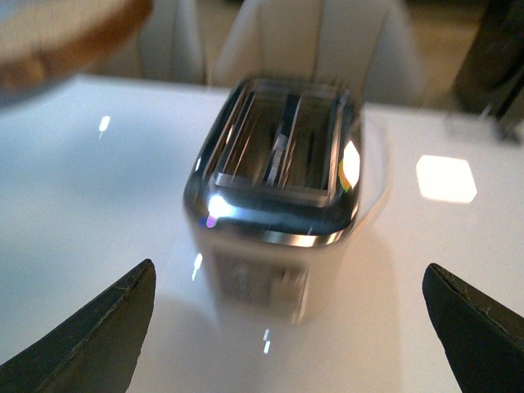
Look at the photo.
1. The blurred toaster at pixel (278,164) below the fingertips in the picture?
no
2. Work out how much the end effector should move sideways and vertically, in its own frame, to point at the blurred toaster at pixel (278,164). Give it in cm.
0.6 centimeters right, 5.0 centimeters down
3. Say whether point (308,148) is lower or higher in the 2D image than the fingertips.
higher
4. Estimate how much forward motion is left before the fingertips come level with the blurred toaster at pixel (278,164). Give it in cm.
19.5 centimeters
